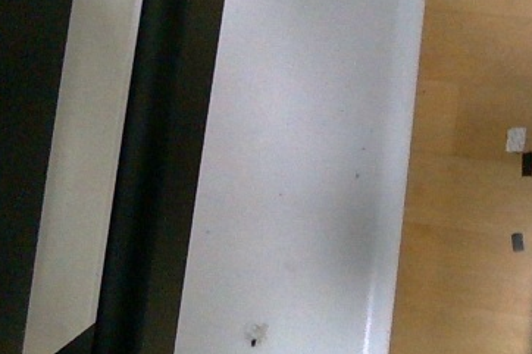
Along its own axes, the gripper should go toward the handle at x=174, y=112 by 0.029 m left and 0.039 m up.
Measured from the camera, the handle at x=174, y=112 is 0.076 m away.
